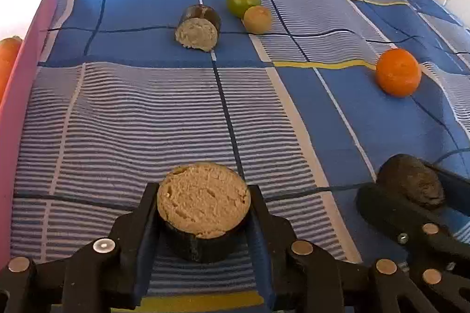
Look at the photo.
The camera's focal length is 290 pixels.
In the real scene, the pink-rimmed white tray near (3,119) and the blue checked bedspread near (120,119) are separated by 0.065 metres, point to point.
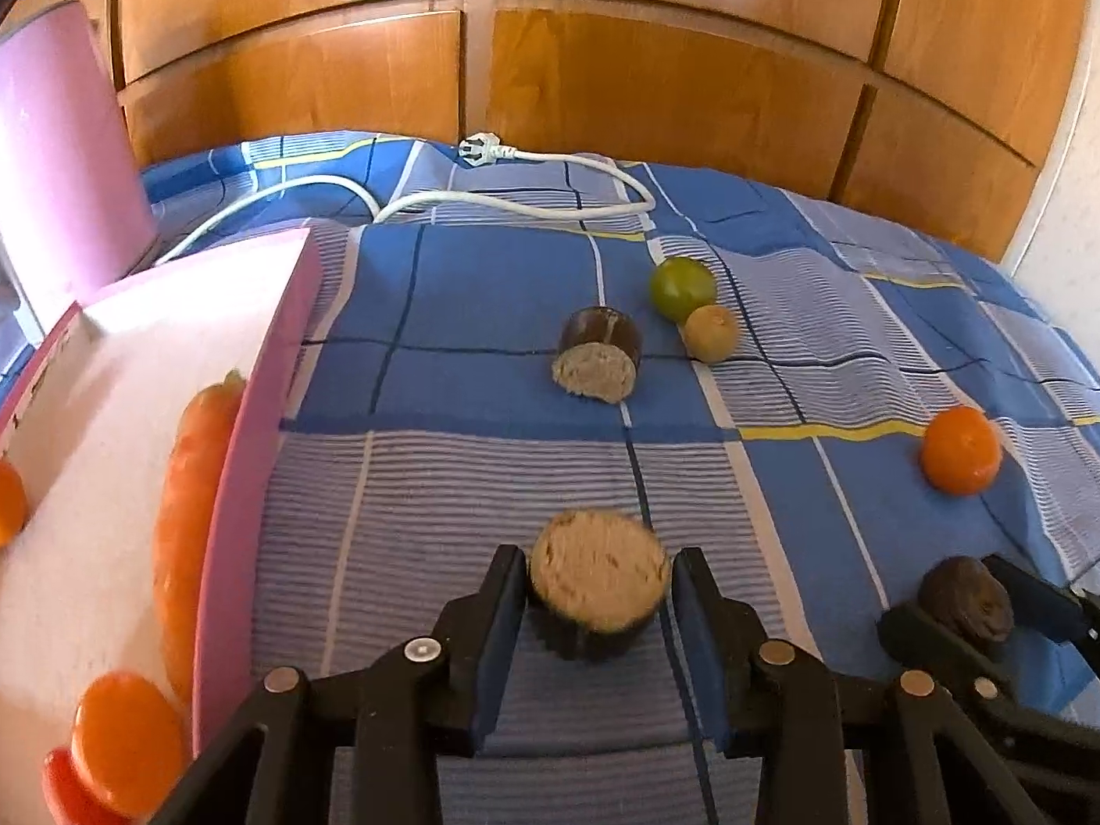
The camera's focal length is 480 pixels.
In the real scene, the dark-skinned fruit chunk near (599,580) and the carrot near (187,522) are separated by 0.110 metres, point to point.
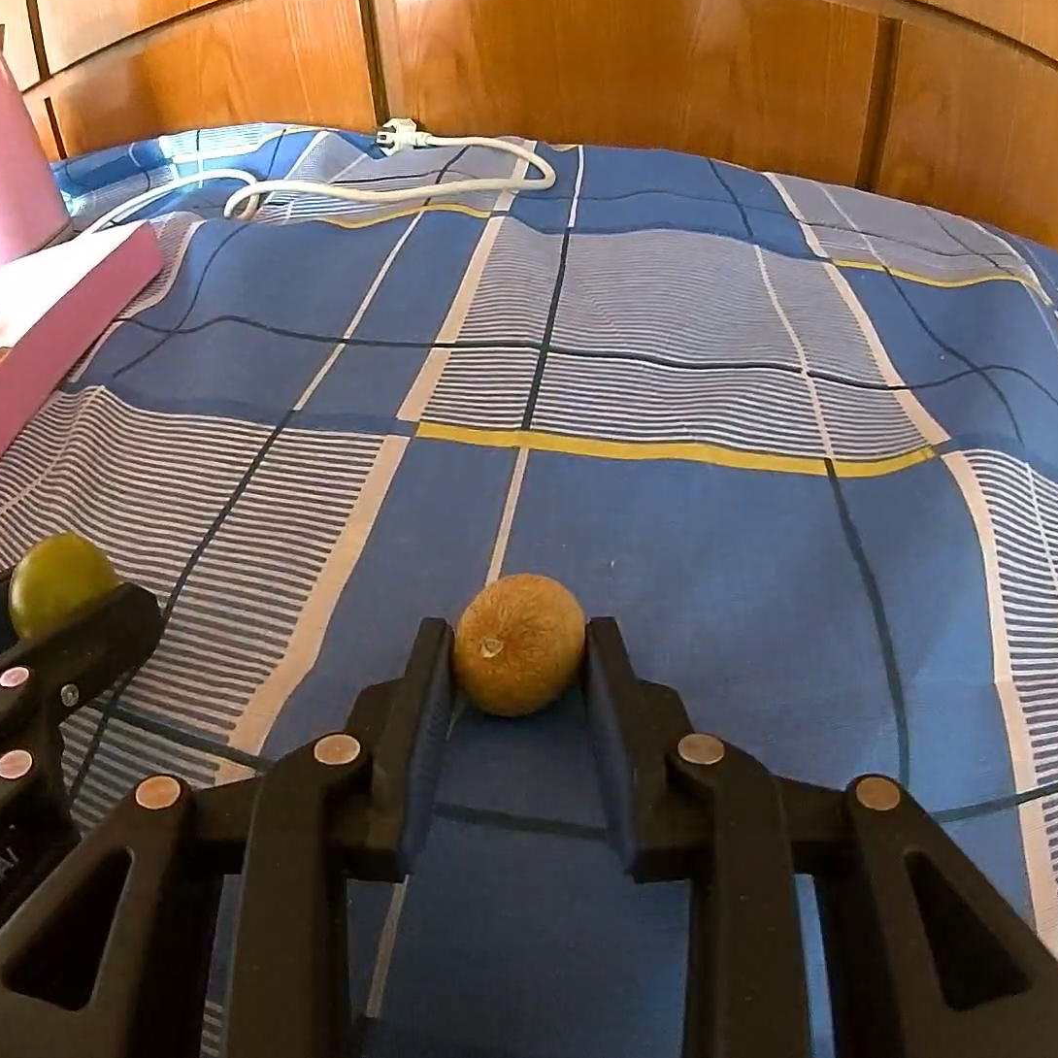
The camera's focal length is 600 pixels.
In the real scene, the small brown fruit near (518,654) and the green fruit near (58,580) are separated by 0.108 metres, point to point.
